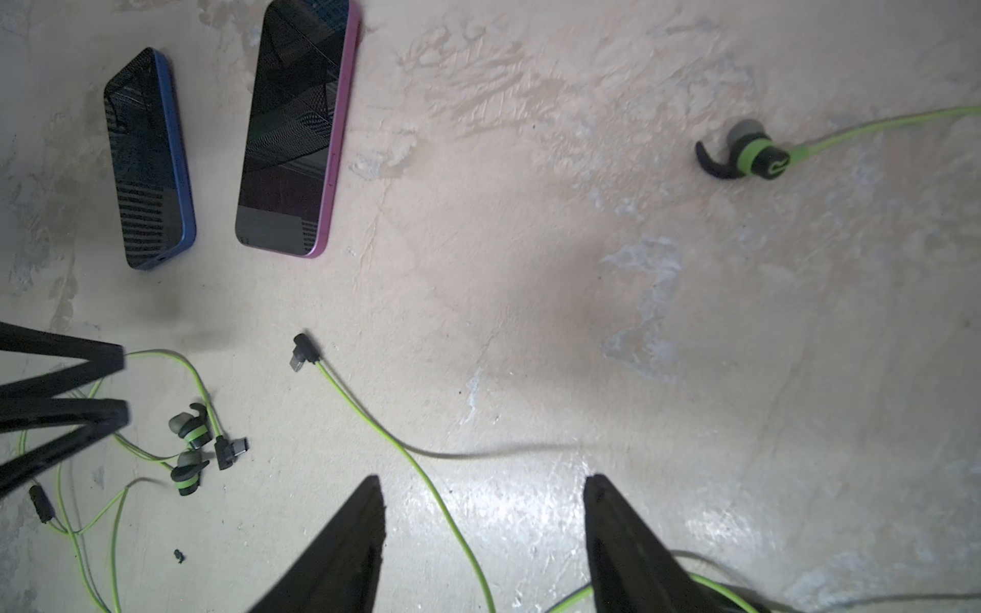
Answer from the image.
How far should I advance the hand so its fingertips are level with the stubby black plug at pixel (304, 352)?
That'd be 4.4 in.
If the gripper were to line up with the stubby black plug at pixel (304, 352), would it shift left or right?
Easy: left.
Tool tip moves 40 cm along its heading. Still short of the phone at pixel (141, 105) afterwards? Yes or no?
No
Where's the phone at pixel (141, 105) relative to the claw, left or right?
Left for the phone at pixel (141, 105).
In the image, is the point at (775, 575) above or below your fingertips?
In the image, the point at (775, 575) is below the fingertips.
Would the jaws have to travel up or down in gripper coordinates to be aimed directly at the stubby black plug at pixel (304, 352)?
Move down.
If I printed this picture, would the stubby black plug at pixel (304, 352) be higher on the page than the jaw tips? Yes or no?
Yes.
